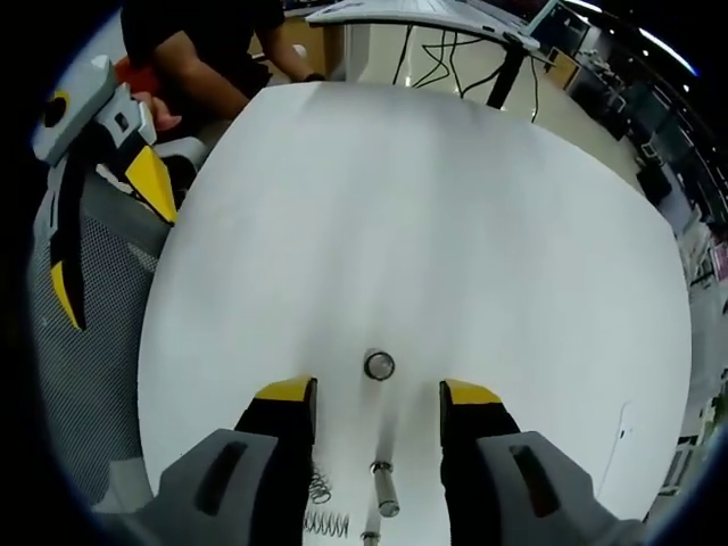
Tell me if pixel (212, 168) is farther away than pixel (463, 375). yes
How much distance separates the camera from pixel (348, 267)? about 0.186 meters
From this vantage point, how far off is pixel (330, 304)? about 0.176 meters
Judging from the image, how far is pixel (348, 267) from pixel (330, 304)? about 0.032 meters
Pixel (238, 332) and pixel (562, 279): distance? about 0.304 meters
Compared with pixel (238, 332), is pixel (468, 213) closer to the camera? no
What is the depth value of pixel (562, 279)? about 0.192 meters
